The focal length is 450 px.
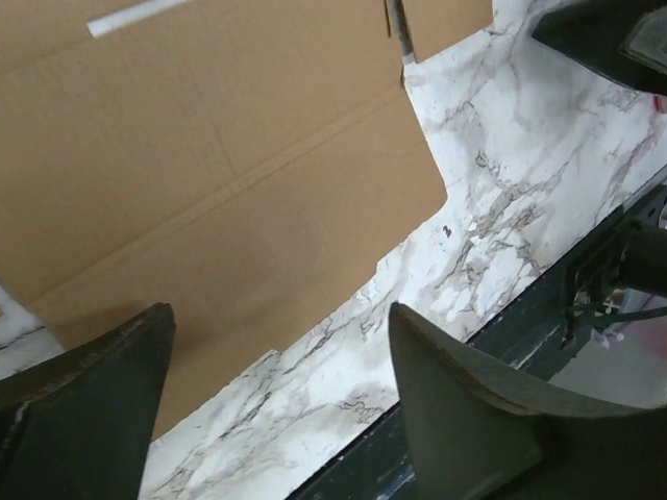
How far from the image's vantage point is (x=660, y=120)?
1.483 ft

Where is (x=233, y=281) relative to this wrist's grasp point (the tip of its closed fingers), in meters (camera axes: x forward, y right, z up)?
(0.035, -0.023, 0.008)

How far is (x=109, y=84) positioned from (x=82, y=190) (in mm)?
34

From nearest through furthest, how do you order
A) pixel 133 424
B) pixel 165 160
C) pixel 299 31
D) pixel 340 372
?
pixel 133 424, pixel 165 160, pixel 299 31, pixel 340 372

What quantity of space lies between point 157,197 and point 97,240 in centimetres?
2.4

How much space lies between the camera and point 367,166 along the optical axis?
0.703ft

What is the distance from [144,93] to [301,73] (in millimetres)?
64

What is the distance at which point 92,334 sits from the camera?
0.15 metres

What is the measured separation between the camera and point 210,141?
0.16 metres

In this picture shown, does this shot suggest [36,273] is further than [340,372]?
No

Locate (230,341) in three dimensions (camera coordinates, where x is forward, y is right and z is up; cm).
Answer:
(18.9, -4.4, -3.9)

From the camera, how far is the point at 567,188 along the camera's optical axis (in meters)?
0.36

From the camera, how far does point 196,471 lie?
19.6 cm

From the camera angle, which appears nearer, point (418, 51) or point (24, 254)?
point (24, 254)

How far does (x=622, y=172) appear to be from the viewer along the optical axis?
42.6cm

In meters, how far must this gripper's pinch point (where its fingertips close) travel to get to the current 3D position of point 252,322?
0.05

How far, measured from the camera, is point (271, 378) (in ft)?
0.69

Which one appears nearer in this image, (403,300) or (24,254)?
(24,254)

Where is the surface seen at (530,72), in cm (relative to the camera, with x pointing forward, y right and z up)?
(28.5, 12.0, 10.9)

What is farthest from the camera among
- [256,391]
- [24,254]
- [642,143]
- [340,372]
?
[642,143]

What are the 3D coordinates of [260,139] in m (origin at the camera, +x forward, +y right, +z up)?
(0.174, -0.029, 0.043)

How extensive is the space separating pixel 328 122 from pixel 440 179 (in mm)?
87

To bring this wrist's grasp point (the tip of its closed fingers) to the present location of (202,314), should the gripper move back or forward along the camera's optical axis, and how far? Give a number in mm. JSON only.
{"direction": "forward", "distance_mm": 29}

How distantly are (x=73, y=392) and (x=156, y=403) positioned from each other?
53mm

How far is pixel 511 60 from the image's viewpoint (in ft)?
0.88

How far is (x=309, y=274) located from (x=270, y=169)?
54 mm

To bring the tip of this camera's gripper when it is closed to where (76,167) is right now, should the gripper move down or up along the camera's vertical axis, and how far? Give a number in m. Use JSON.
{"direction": "up", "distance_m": 0.046}
